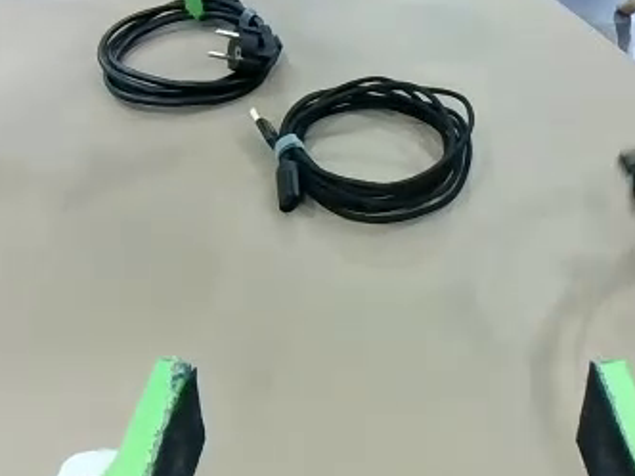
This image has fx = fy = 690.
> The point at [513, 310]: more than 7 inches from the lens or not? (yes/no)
Yes
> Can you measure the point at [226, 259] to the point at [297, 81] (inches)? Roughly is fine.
About 7 inches
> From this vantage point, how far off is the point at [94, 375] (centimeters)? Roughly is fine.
About 36 centimeters
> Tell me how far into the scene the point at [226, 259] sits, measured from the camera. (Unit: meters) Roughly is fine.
About 0.42 meters
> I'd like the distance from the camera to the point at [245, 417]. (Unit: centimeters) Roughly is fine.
About 34 centimeters
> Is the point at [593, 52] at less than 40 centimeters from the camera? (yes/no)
No
